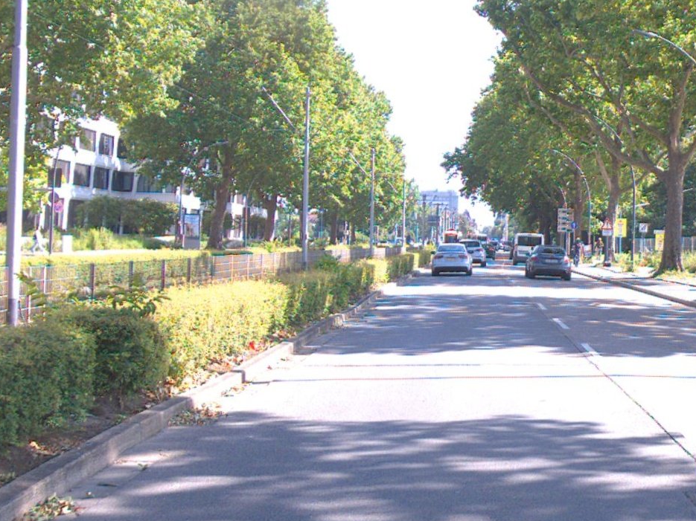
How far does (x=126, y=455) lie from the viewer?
8.86 meters

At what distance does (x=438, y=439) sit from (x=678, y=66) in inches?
1579

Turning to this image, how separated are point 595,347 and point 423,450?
9099 mm

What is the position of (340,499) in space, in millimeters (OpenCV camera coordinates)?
(-38, 1386, 7376)

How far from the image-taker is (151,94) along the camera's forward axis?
188ft

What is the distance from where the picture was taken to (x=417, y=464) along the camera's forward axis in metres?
8.45

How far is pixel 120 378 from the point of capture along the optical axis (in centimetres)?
995

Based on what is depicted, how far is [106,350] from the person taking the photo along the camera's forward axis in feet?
32.8

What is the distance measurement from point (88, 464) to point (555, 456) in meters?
3.25

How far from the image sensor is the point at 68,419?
862cm

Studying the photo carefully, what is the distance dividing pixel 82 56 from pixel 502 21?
1811 cm

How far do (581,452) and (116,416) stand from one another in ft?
12.3

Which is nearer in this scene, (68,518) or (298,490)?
(68,518)

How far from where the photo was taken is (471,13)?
54.0 m

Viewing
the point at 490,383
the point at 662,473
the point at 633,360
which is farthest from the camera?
the point at 633,360

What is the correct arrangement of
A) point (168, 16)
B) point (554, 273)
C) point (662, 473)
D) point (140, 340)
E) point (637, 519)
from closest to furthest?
point (637, 519), point (662, 473), point (140, 340), point (554, 273), point (168, 16)

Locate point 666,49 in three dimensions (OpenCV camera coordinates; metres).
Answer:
(11.97, -7.60, 44.24)

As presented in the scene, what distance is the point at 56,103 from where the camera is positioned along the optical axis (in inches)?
2207

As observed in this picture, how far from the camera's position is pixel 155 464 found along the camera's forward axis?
8.73 metres

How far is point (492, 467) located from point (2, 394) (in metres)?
3.19

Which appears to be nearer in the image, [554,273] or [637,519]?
[637,519]

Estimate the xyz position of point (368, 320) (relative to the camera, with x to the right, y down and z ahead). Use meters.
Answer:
(0.42, 1.17, 24.80)

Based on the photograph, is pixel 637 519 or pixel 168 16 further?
pixel 168 16
